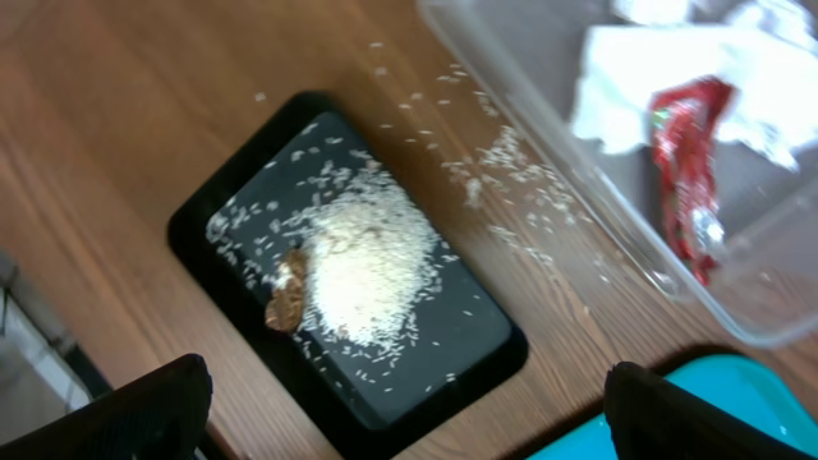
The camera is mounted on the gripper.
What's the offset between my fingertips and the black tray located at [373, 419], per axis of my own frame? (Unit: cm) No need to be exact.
3 centimetres to the left / 25 centimetres down / 20 centimetres forward

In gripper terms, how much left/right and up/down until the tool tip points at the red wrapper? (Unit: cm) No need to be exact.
19 centimetres to the right / 3 centimetres up

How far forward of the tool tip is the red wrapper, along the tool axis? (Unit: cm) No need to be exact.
around 21 centimetres

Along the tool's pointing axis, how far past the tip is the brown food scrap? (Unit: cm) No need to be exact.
around 22 centimetres

